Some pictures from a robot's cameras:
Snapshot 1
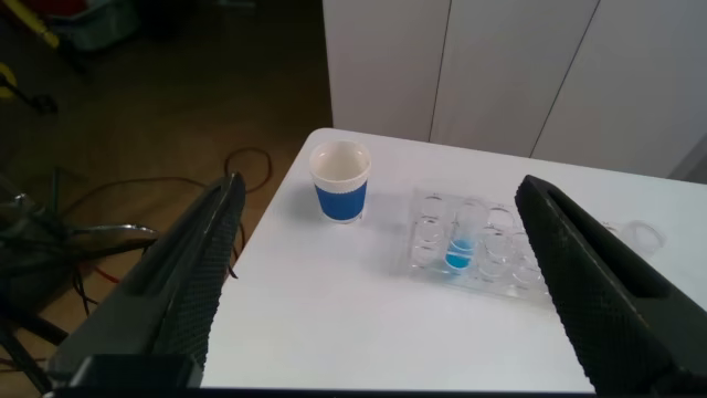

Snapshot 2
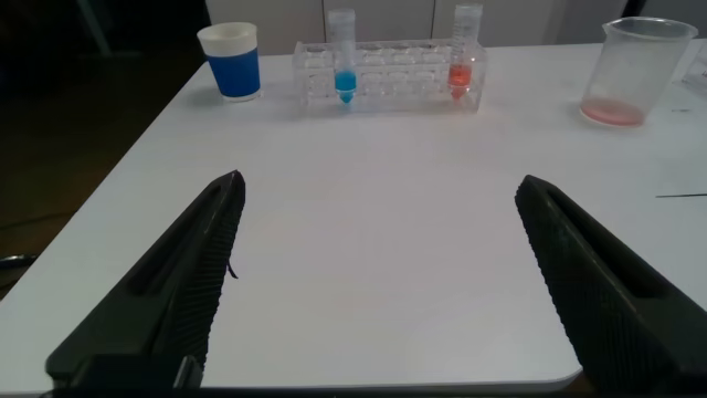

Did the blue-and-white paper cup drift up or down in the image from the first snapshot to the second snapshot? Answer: up
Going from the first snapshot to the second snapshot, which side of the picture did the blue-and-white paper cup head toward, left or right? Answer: left
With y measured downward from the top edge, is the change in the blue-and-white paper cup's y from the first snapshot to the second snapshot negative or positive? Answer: negative
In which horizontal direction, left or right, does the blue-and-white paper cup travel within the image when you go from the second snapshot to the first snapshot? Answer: right
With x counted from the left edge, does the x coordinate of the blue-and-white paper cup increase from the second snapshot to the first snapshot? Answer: yes
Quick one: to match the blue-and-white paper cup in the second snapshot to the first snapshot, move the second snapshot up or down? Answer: down
